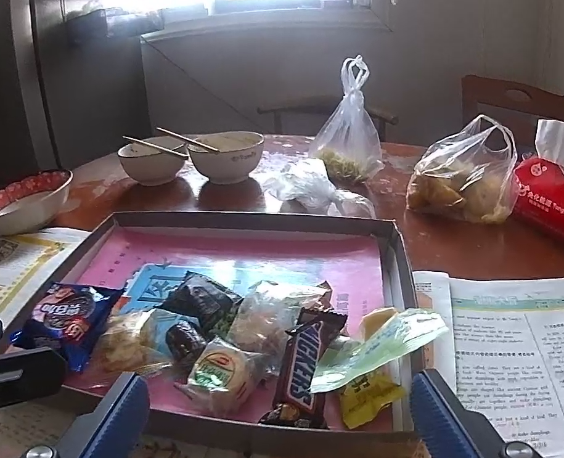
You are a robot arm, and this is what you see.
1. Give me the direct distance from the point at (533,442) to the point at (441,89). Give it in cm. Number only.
127.7
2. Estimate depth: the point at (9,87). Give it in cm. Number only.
74.7
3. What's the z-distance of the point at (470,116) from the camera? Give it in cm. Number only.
105.5
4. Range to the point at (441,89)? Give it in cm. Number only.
120.6
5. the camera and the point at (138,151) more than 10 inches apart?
yes
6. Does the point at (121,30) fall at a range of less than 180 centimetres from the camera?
yes
